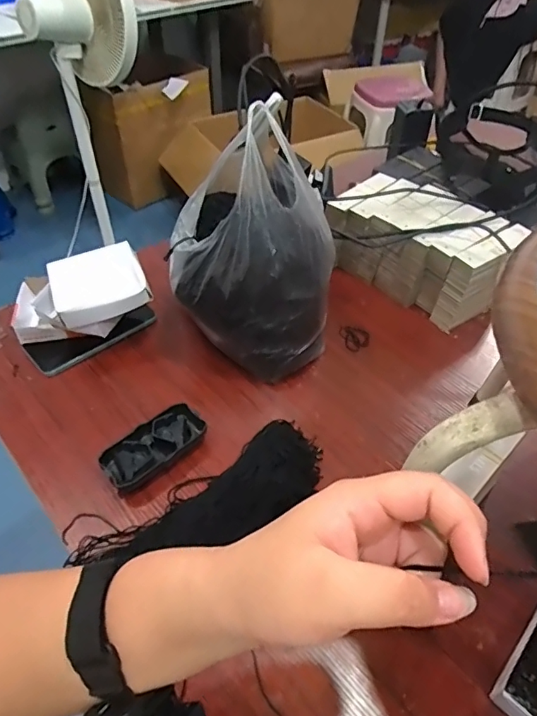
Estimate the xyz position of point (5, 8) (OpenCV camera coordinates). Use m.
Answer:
(-0.880, -1.170, 1.663)

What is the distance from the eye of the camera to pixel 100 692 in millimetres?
250

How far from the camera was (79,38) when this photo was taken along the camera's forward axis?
1.318 meters

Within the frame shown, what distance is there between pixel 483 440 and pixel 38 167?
222.7cm

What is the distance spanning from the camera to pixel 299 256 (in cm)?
52.5

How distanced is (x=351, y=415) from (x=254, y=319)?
167 mm

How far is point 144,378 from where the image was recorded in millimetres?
608

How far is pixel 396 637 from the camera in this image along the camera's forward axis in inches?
16.48

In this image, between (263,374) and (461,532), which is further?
(263,374)

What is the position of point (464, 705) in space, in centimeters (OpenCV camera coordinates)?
(15.1, 26.9, 38.5)

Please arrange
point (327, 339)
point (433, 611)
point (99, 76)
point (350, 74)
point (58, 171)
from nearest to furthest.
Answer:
point (433, 611), point (327, 339), point (99, 76), point (58, 171), point (350, 74)

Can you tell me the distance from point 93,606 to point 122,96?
82.51 inches

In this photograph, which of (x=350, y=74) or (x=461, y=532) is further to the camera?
(x=350, y=74)

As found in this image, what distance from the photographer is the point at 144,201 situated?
225.3cm

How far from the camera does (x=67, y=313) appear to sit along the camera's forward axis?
564 mm

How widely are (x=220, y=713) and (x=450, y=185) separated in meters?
0.770

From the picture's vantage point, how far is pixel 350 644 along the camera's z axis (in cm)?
41.2

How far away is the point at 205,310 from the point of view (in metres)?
0.548

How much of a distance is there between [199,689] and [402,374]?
0.404 m

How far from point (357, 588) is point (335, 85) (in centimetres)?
259.7

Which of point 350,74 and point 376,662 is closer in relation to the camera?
point 376,662

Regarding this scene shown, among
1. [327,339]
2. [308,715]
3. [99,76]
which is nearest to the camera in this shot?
[308,715]

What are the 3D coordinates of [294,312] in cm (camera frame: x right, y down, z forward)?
(2.8, -5.0, 55.1)
